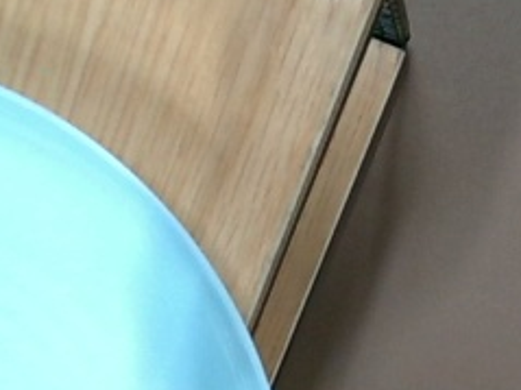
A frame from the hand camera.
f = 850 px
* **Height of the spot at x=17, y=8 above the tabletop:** 162 millimeters
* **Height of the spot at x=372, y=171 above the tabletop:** 0 millimeters
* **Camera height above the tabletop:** 337 millimeters
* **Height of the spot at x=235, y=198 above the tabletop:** 163 millimeters
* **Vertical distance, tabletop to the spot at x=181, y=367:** 171 millimeters
